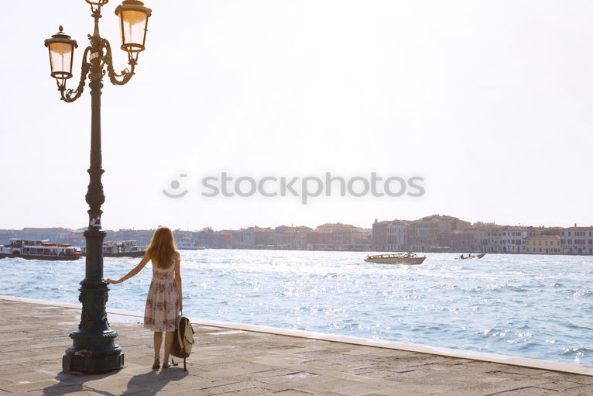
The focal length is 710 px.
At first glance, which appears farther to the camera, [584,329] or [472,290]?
[472,290]

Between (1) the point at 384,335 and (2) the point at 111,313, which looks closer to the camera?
(2) the point at 111,313

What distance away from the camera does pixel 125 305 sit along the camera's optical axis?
33128mm

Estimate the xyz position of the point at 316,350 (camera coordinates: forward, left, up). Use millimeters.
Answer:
(8463, -236, -1824)

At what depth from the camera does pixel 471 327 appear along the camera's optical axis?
85.9 feet

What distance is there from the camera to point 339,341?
364 inches

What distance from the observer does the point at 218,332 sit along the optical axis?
10131mm

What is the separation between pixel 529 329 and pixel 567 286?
2946 cm

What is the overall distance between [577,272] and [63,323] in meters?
73.9

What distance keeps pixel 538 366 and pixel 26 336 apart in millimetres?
6545

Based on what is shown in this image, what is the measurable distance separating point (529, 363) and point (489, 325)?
66.2 ft

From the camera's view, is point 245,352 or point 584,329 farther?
point 584,329

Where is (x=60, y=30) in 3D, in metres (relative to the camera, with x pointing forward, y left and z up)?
(7.84, 2.63, 1.87)

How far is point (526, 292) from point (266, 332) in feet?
133

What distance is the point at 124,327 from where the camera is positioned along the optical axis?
1062cm

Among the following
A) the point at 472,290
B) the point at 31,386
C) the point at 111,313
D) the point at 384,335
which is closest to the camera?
the point at 31,386

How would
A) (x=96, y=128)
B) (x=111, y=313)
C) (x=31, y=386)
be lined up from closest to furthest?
(x=31, y=386) < (x=96, y=128) < (x=111, y=313)

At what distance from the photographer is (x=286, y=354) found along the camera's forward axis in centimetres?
811

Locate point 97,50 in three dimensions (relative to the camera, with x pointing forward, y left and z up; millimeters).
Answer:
(7514, 2131, 1572)

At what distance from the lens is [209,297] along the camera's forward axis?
41.0 meters

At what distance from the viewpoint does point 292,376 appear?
22.2 feet

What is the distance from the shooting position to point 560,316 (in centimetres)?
3139

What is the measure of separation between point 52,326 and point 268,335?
347 centimetres
